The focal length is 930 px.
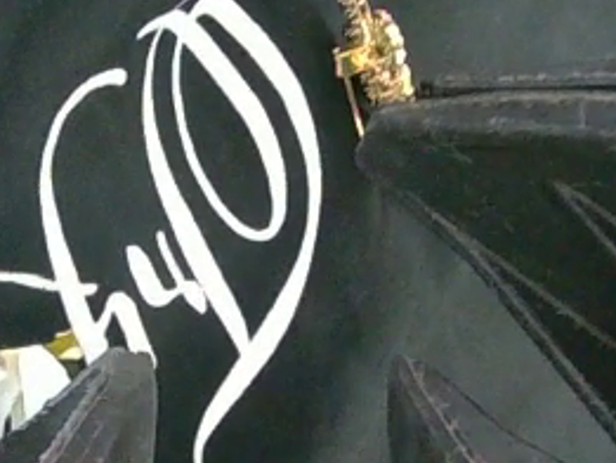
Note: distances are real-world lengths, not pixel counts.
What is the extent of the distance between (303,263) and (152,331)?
0.037 m

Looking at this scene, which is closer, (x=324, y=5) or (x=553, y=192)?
(x=553, y=192)

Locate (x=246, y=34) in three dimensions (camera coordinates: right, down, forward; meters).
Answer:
(-0.011, -0.035, 0.167)

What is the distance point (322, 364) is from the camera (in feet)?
0.597

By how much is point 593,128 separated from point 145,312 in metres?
0.077

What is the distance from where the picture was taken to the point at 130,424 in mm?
124

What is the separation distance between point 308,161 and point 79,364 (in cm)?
6.1

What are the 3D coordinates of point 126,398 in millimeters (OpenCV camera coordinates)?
(-25, 22, 124)

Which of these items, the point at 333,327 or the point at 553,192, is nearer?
the point at 553,192

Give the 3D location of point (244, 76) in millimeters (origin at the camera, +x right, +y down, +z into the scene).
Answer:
(-12, -28, 168)

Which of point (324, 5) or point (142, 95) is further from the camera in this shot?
point (324, 5)

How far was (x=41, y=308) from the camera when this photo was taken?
14.0 cm

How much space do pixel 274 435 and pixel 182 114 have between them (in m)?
0.062

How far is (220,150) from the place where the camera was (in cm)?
16.5

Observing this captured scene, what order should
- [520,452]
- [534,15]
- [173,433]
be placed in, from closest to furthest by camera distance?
[520,452]
[173,433]
[534,15]

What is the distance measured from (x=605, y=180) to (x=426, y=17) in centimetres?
8.4

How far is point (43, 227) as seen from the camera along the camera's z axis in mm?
139

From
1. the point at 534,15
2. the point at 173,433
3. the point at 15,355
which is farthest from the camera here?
the point at 534,15

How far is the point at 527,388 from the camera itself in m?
0.238

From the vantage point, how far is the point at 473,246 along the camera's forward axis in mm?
158

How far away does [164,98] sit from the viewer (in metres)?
0.154

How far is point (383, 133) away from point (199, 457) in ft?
0.213

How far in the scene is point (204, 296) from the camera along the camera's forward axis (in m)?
0.164
